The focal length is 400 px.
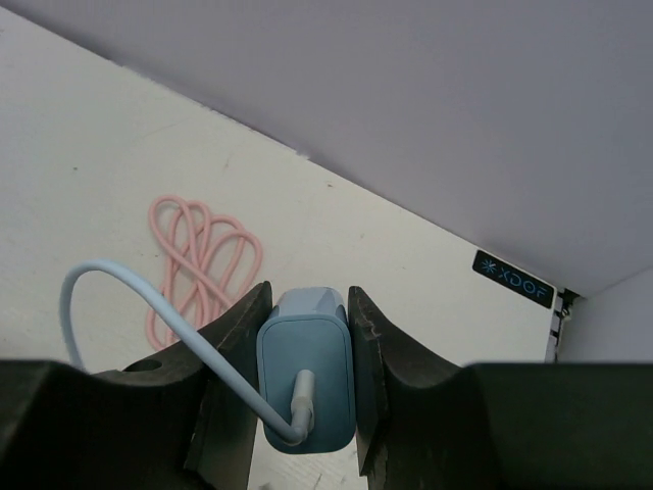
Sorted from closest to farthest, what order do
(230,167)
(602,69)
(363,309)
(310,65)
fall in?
(363,309) → (602,69) → (310,65) → (230,167)

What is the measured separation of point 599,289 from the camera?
49.7 cm

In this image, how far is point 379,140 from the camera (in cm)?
46.8

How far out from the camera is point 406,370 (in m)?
0.075

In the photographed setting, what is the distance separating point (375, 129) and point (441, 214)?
14.5 centimetres

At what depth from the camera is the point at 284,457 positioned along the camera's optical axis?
36.8 centimetres

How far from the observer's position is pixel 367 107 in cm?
43.8

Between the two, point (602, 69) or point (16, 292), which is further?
point (16, 292)

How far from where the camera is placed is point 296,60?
429mm

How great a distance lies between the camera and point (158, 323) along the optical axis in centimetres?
40.2

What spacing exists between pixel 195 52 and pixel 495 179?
1.270 feet

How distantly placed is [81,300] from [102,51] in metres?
0.379

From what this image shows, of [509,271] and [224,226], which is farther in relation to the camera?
[509,271]

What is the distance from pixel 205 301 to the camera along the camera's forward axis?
0.420 metres

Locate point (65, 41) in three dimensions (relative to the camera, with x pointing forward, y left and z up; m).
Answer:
(0.555, 0.367, 0.294)

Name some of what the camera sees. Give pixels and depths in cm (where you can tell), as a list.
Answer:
- plug [305, 357]: 11.2 cm
- pale cable [140, 286]

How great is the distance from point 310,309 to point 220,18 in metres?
0.428

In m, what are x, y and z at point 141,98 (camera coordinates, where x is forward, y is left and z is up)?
(0.533, 0.250, 0.205)
